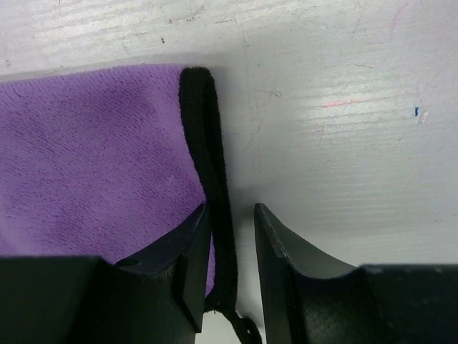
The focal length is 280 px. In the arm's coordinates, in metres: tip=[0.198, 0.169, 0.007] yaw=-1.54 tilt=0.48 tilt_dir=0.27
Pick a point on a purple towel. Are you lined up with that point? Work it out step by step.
Purple towel: at (99, 175)
Where the gripper would land: (232, 210)
Offset right in the picture ≈ -0.069 m
Offset up in the picture ≈ 0.018 m
Picture right, in the arm's axes = (cos(yaw), sin(yaw)) = (cos(-1.54), sin(-1.54)) = (0.031, -1.000)
Picture up, in the arm's axes = (-sin(yaw), cos(yaw)) = (1.000, 0.031)
Move = offset right * picture right + offset up * picture up = -0.069 * (0.031, -1.000) + 0.018 * (1.000, 0.031) = (0.016, 0.070) m
New position = tip + move = (0.198, 0.169) + (0.016, 0.070) = (0.214, 0.239) m
Length of the move = sqrt(0.016^2 + 0.070^2) = 0.072 m
Lined up (within 0.02 m)? 0.072 >= 0.02, so no
